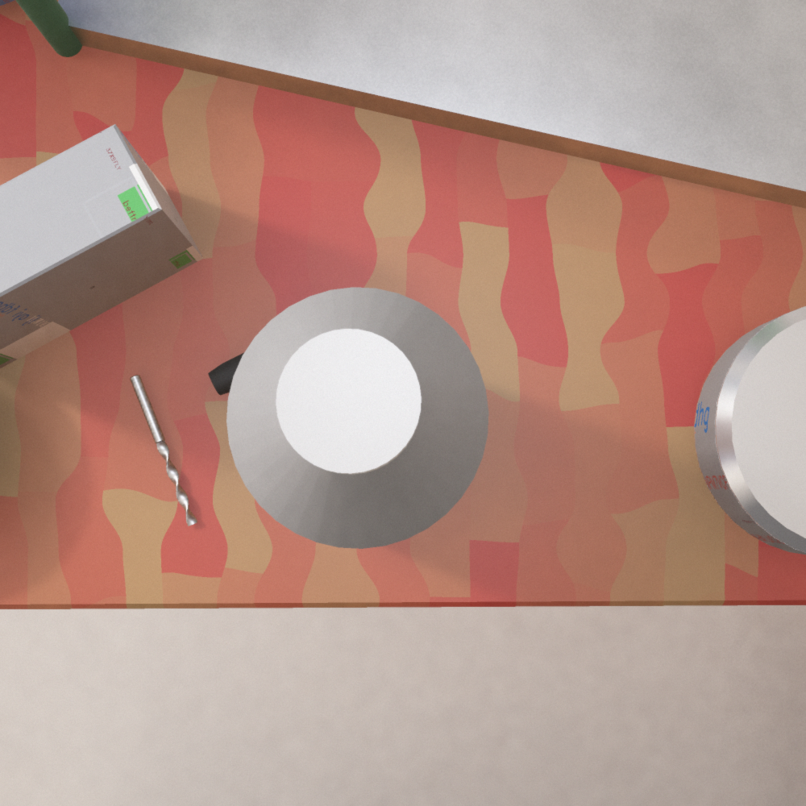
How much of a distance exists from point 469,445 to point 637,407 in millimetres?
141

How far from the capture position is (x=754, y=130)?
1.268 ft

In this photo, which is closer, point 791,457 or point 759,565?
point 791,457

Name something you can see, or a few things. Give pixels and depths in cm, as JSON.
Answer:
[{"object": "bottle", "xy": [357, 417], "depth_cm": 23.0}]

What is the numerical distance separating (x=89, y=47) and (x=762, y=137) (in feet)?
0.796

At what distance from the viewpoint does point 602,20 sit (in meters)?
0.389

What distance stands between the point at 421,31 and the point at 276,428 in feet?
0.635

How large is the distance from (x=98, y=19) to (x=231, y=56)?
0.048 metres

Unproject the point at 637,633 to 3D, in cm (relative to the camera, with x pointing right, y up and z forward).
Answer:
(23.4, -23.1, 111.3)

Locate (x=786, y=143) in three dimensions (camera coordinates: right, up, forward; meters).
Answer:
(0.133, 0.090, 0.386)

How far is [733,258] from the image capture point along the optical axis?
401 millimetres

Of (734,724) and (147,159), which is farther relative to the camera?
(734,724)

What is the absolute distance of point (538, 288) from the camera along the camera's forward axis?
40.0 centimetres

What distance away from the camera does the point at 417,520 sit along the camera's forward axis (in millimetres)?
273

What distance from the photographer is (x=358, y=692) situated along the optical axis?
3.635 feet

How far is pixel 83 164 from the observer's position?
33.0 cm

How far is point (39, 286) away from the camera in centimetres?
33.7

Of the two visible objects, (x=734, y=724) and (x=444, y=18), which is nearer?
(x=444, y=18)
